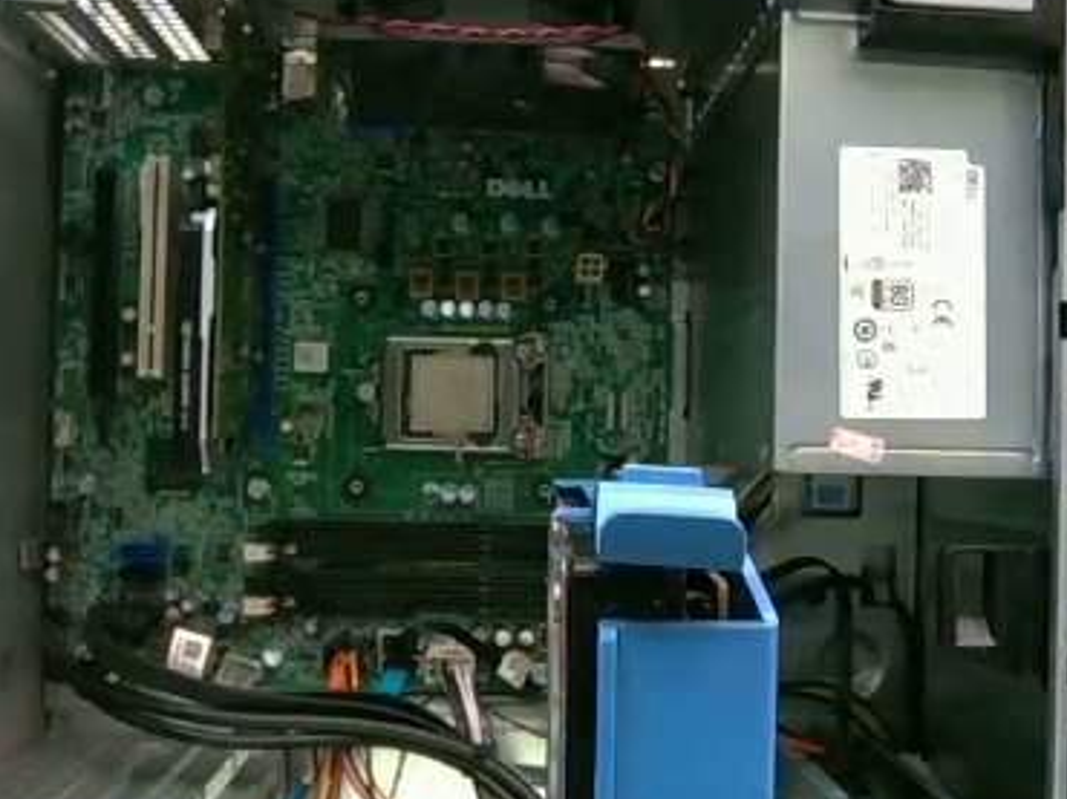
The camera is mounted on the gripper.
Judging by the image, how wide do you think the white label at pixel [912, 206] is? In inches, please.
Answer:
about 1.7 inches
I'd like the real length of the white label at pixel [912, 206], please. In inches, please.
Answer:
about 3.0 inches
